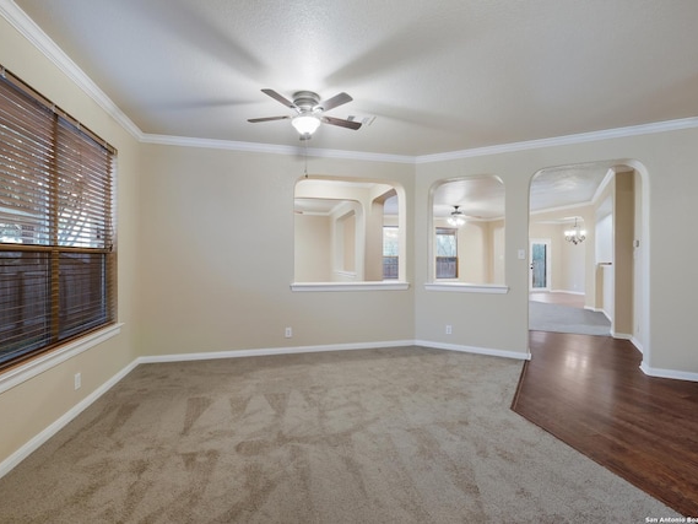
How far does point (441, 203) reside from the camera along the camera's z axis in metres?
8.72

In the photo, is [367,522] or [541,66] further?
[541,66]

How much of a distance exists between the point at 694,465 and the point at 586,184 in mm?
5847

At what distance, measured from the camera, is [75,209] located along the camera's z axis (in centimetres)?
279

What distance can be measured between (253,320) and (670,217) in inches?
178

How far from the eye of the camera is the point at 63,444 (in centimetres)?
232

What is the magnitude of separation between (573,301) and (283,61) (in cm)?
983

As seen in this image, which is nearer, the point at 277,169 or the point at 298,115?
the point at 298,115

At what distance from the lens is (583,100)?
3.03 metres

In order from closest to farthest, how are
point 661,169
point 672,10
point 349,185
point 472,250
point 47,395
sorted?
point 672,10 < point 47,395 < point 661,169 < point 349,185 < point 472,250

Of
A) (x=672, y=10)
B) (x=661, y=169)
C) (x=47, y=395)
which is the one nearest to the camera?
(x=672, y=10)

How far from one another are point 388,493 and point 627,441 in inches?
66.2

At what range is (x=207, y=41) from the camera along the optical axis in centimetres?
232

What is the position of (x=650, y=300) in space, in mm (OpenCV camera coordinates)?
(3056, 385, 3636)

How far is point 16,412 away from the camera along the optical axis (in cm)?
213

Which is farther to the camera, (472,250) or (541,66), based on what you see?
(472,250)

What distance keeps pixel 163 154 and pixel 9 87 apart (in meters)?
2.00

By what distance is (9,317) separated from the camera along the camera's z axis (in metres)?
2.16

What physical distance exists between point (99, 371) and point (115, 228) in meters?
1.28

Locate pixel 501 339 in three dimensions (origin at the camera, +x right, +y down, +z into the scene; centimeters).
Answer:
(182, 92, 433)

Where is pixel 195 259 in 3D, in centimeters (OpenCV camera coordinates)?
(-173, -3, 420)

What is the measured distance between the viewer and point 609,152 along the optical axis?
12.4 feet

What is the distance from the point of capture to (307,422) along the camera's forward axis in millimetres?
2610
